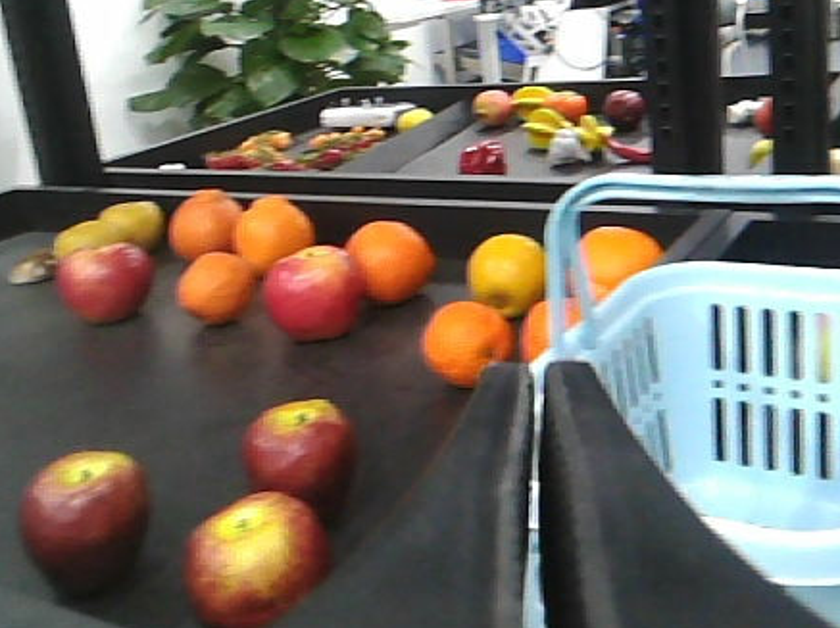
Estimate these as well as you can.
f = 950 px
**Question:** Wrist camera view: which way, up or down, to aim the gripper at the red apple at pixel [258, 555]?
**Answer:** down

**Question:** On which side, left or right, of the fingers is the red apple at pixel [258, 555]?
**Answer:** left

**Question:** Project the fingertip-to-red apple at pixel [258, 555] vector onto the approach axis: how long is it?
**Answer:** 29.5 centimetres

